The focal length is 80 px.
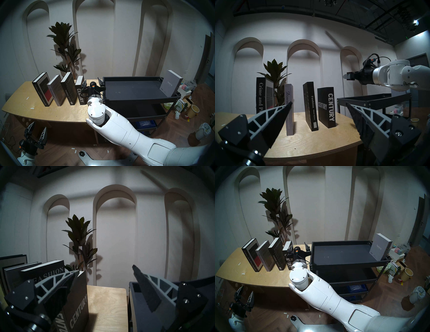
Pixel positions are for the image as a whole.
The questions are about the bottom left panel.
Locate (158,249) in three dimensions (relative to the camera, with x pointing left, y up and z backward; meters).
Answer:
(-0.884, -0.001, -1.309)

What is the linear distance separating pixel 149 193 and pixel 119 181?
1.892 feet

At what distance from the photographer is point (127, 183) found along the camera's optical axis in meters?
1.336

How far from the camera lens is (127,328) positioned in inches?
10.23

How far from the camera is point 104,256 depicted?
167.0cm

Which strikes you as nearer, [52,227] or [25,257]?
[25,257]

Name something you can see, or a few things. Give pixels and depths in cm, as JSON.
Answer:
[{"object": "shelf", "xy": [131, 293], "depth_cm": 30.2}]

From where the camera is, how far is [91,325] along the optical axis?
27.7 cm

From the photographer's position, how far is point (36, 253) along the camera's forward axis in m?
1.723

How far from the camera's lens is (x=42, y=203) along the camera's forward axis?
1.633 m

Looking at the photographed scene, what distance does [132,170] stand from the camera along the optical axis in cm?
130.2

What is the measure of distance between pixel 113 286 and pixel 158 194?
1973mm

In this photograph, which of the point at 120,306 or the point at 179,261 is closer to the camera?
the point at 120,306

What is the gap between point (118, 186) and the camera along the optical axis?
1.428 metres

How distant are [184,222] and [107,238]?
162.2 centimetres

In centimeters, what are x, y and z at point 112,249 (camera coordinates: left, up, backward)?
(-11.6, -0.1, -163.4)

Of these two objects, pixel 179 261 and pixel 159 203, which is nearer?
pixel 159 203

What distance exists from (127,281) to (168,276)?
2.743ft
